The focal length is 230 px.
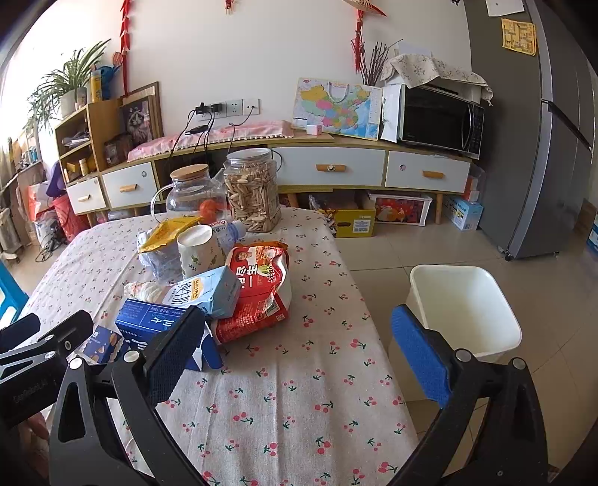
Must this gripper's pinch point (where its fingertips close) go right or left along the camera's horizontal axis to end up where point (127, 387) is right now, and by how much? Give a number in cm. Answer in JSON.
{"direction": "left", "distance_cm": 5.5}

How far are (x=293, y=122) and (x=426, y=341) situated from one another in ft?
3.66

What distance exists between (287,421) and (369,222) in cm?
89.4

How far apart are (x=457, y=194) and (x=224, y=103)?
1362 mm

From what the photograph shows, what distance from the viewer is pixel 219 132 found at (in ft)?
2.82

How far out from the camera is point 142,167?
0.85 m

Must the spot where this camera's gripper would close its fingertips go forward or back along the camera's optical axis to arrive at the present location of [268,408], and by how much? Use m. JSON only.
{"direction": "forward", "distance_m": 0.050}

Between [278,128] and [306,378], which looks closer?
[306,378]

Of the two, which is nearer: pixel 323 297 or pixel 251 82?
pixel 323 297

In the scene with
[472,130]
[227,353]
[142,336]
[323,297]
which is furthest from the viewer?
[472,130]

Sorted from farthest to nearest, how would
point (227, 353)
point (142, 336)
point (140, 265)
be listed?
1. point (140, 265)
2. point (227, 353)
3. point (142, 336)

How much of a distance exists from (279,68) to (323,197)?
2.306ft

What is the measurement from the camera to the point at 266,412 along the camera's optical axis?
17.6cm

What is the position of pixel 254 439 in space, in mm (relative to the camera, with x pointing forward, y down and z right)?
(151, 178, -41)

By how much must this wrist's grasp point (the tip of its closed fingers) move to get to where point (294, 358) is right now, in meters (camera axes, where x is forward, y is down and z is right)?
(0.100, 0.088, -0.006)

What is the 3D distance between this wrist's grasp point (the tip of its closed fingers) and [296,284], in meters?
0.20

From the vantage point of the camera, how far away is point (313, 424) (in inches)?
6.51

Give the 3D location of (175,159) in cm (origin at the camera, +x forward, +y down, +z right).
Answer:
(91.6, -39.6, -57.8)

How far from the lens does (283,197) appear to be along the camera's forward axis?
1.06 metres

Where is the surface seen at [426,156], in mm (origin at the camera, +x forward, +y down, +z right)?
(866, -390, 569)

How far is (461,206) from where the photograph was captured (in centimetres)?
103.6

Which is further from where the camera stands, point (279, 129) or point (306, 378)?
point (279, 129)

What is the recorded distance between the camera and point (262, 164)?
389mm

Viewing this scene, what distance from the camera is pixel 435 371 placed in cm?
6.4

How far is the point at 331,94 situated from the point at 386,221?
2.268ft

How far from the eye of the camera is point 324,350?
24.1 centimetres

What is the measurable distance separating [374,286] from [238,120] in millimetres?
1003
